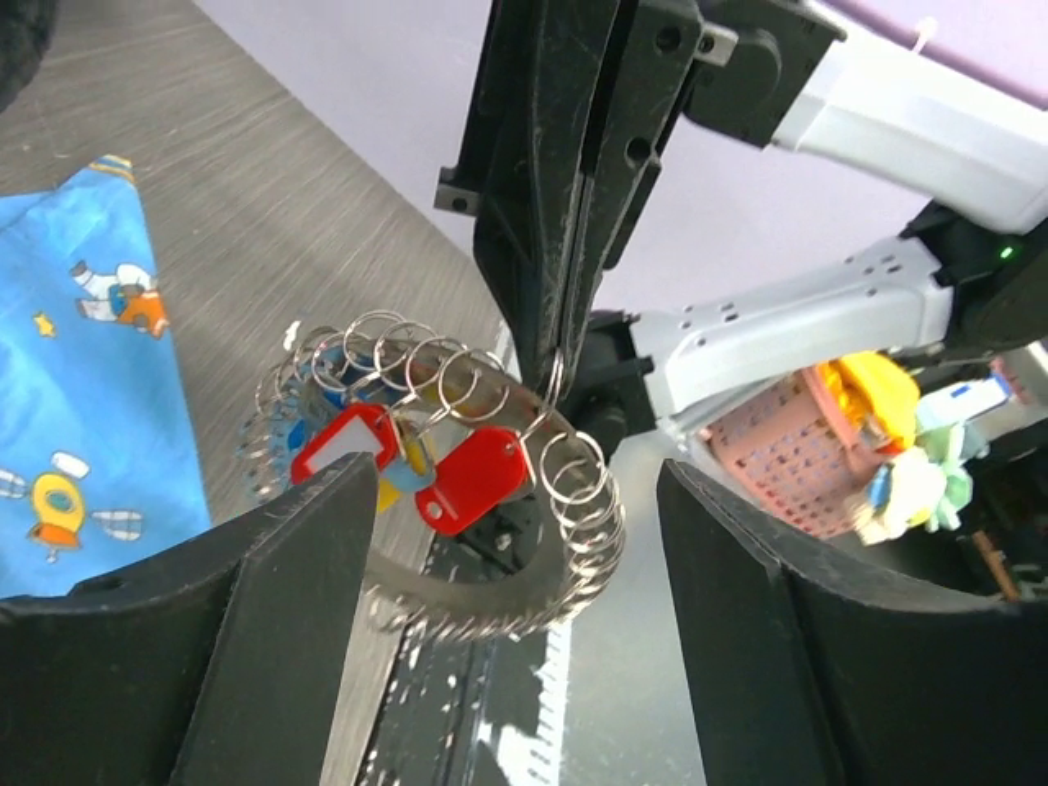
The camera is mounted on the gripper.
Planning a pinch grasp on the red-headed key at (485, 467): how wide is it in mm? No need to be exact. Number only.
22
Say how far the red-headed key at (485, 467) is from the blue printed cloth at (100, 470). (Unit: mm) No need to be exact. Number only.
205
